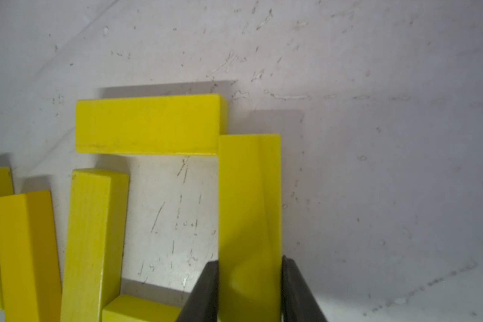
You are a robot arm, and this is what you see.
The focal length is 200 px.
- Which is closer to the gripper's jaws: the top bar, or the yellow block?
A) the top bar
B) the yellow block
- B) the yellow block
